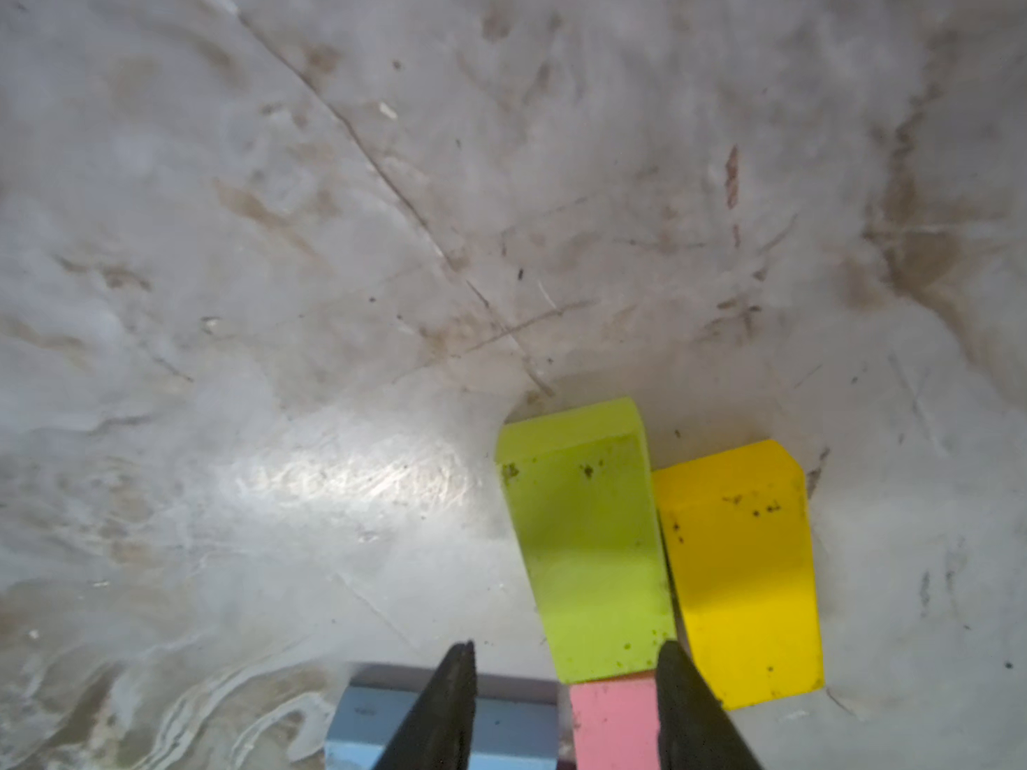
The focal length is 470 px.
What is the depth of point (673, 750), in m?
0.083
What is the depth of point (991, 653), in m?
0.134
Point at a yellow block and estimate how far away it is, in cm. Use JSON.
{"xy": [733, 497], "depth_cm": 9.5}
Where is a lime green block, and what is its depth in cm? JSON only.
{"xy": [574, 470], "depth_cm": 9.1}
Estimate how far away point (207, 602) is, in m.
0.121
